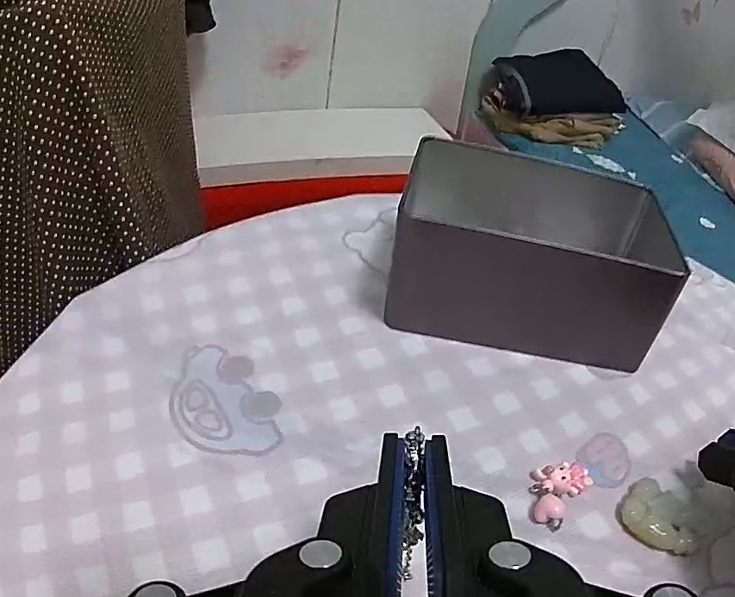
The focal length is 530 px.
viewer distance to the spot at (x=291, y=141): 1153 mm
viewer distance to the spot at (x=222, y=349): 252 mm
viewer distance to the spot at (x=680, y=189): 1109 mm
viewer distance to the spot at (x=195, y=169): 963 mm
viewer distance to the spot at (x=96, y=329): 253 mm
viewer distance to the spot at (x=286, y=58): 1216 mm
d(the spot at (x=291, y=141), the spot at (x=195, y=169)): 269 mm
